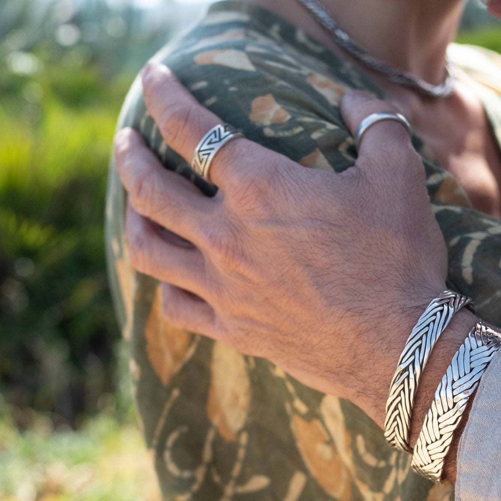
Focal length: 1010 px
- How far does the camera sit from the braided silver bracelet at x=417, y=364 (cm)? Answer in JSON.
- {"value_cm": 36}
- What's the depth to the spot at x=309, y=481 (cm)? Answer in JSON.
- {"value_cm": 46}
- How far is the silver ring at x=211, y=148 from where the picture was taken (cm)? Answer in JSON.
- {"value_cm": 40}
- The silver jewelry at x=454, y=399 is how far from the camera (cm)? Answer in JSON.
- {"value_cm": 35}
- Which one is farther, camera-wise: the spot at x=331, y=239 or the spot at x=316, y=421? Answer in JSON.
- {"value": "spot at x=316, y=421"}
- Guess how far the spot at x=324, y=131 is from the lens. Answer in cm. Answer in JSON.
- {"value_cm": 41}
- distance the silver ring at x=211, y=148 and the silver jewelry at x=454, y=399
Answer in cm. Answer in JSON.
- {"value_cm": 14}
